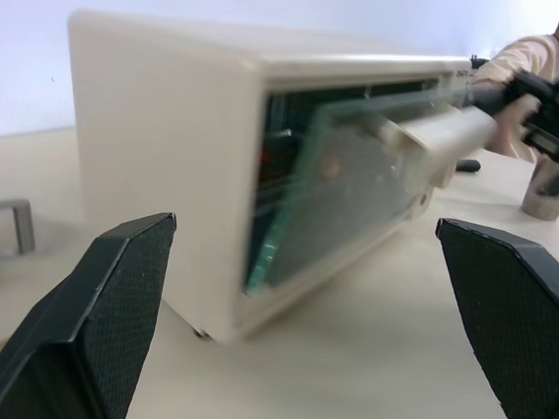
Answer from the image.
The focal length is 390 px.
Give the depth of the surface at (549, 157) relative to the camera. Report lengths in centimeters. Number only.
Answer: 30.6
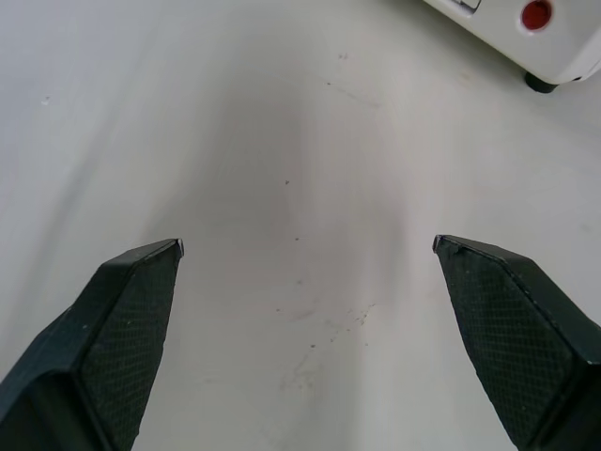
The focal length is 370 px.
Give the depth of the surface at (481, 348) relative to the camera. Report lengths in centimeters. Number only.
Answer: 7.8
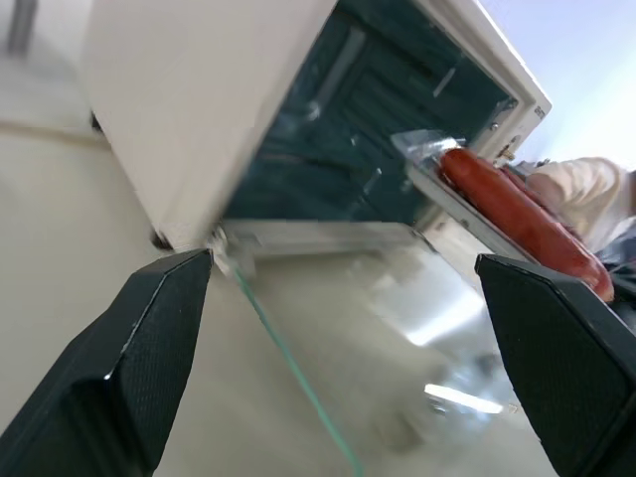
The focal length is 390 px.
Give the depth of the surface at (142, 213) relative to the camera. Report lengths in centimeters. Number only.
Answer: 24.6
